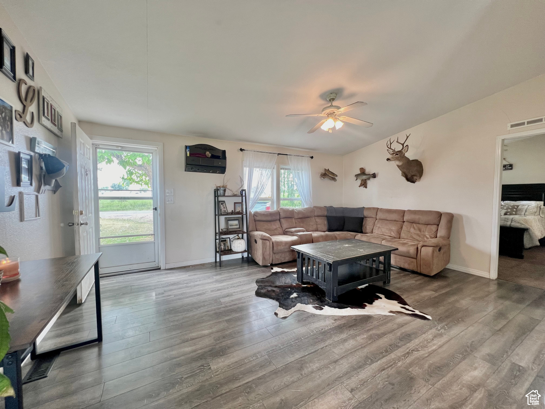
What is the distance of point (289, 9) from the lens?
65.2 inches

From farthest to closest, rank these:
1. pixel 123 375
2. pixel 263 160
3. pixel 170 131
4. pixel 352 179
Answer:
pixel 352 179 > pixel 263 160 > pixel 170 131 > pixel 123 375

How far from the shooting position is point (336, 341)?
184cm

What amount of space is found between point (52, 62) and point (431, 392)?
3900mm

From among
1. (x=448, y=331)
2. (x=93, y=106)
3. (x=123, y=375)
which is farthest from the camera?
(x=93, y=106)

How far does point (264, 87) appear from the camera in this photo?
258 centimetres

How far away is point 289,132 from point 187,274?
3009 millimetres

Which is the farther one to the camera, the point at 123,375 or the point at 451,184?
the point at 451,184

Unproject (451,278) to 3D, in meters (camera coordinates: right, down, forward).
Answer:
(2.70, 1.12, 3.25)

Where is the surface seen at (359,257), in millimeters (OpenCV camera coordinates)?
(1101, 672, 2709)

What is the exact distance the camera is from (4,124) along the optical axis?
137 cm

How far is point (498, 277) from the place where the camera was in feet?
10.6

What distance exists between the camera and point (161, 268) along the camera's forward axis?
11.9 ft

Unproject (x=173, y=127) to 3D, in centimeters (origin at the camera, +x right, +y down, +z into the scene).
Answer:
(-157, -122, 342)

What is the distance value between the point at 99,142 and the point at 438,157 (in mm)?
5591

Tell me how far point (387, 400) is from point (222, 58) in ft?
9.71

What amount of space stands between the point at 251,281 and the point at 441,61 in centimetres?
356

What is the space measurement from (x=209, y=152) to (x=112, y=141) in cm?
143

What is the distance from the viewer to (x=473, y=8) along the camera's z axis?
186 centimetres

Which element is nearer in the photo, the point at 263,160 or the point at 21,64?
the point at 21,64

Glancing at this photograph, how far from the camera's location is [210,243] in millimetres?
4062

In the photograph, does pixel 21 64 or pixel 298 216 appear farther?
pixel 298 216

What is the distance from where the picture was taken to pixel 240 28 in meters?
1.79
